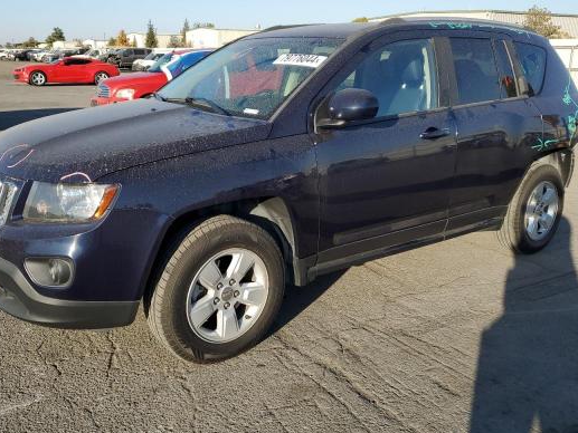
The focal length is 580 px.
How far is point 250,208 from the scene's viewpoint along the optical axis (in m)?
3.26

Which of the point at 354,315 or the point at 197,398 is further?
the point at 354,315

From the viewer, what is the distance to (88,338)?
3433mm

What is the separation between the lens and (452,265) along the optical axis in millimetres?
4748

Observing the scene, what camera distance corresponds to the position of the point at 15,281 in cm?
280

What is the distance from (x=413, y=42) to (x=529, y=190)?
1.66 meters

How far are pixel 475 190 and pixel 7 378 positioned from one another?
10.7ft

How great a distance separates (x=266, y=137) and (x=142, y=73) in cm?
936

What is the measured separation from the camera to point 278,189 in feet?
10.5

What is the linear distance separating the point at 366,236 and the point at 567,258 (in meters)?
2.23

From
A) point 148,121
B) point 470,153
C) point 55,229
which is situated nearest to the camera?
point 55,229

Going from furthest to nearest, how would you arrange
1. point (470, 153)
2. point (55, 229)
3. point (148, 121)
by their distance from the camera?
point (470, 153) → point (148, 121) → point (55, 229)

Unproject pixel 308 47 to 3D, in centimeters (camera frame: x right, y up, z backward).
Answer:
(13, 112, -381)

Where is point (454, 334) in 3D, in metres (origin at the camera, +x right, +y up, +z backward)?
(1.01, -0.72, -3.60)

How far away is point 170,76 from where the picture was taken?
1150 cm

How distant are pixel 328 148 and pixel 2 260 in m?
1.82

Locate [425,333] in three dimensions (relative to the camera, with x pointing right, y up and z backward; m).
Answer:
(0.83, -0.71, -3.60)

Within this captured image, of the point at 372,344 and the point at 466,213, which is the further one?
the point at 466,213

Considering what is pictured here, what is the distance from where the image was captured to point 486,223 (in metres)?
4.55

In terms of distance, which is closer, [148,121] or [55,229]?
[55,229]

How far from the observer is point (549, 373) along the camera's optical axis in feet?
10.5

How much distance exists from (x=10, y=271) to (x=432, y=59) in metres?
2.99

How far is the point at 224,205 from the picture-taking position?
3.13 metres
